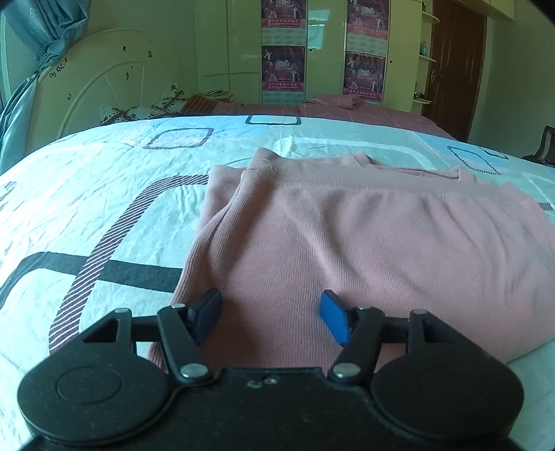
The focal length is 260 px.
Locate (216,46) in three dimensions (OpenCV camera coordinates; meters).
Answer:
(-0.504, -1.726, 1.859)

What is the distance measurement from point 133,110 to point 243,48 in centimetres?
143.1

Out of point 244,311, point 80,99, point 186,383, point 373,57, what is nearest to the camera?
point 186,383

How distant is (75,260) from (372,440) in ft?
0.800

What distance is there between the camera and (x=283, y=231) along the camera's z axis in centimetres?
20.9

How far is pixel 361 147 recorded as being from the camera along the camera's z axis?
376 millimetres

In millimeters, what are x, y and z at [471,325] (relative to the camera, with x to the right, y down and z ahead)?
(141, 63, 133)

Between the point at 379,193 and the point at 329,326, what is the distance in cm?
16.9

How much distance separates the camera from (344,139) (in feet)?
1.300

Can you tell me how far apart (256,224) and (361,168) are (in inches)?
6.52

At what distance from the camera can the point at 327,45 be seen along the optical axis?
5.936 feet

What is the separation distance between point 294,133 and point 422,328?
39.5 cm

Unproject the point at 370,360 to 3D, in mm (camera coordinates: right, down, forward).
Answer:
(28, 36, 64)

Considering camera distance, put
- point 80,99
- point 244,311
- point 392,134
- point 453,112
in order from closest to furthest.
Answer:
point 244,311, point 392,134, point 80,99, point 453,112

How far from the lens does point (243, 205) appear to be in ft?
0.719

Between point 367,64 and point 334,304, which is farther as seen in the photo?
point 367,64

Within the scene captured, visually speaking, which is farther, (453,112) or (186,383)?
(453,112)

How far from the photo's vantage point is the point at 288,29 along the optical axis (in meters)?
1.739

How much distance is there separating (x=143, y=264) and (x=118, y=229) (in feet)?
0.211

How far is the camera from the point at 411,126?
1.309m

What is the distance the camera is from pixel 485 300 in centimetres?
14.5

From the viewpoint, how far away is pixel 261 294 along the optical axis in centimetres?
16.2

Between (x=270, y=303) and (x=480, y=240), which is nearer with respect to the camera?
(x=270, y=303)
